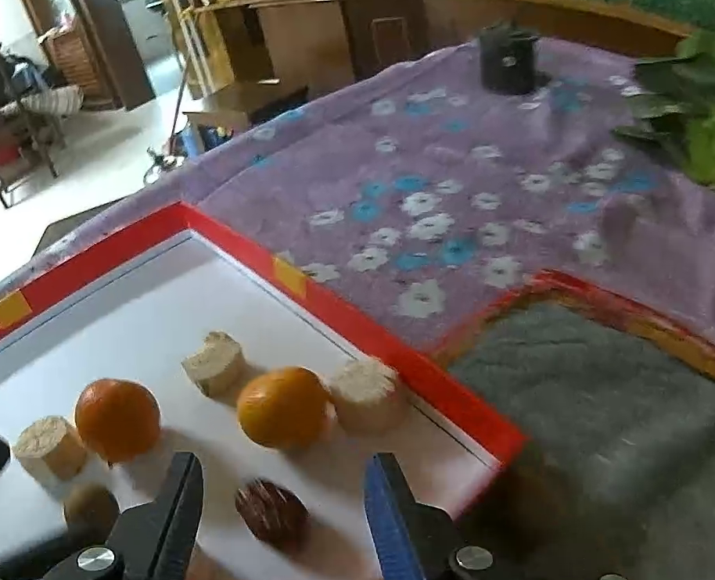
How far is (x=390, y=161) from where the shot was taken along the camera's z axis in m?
0.356

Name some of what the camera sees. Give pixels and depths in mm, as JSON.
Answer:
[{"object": "date", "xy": [270, 511], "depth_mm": 142}, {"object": "darker orange", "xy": [117, 420], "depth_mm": 157}, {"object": "lighter orange", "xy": [284, 406], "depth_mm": 161}]

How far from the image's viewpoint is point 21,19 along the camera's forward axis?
10.557ft

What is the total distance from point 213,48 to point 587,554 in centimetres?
223.3

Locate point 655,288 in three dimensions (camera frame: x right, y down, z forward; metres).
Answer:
(0.164, -0.006, 0.228)

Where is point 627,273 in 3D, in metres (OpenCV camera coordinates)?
(0.152, -0.013, 0.239)

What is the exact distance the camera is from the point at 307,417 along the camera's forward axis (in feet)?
0.541

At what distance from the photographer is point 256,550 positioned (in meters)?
0.143

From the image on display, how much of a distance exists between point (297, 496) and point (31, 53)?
4.994 meters

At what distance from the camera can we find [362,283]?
258mm

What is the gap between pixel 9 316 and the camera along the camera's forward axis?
0.243 metres

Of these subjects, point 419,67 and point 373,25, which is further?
point 373,25

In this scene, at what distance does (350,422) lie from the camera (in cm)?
17.6

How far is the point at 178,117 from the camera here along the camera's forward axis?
2191mm

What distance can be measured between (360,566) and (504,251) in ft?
0.606

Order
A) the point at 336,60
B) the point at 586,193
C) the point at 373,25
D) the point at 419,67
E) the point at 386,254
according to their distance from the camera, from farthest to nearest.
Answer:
the point at 336,60, the point at 373,25, the point at 419,67, the point at 586,193, the point at 386,254

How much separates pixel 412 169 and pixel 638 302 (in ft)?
0.616

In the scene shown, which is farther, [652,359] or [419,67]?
[419,67]
